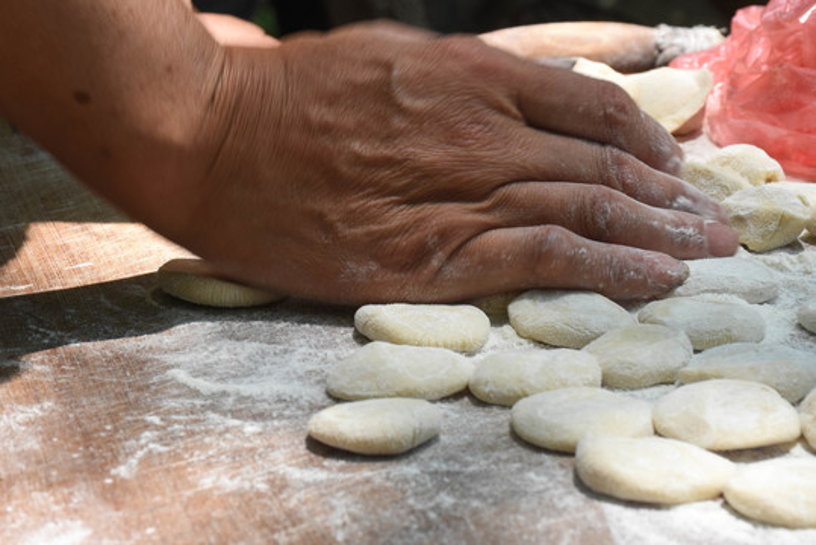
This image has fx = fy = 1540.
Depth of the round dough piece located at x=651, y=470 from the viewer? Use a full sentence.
Relative to the camera, the round dough piece located at x=651, y=470 sits at a depth of 50.3 cm.
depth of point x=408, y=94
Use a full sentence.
Point x=408, y=94 is at a depth of 62.5 cm.
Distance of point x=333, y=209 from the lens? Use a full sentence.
From where the picture was taken, point x=333, y=209 is about 61.7 cm away.
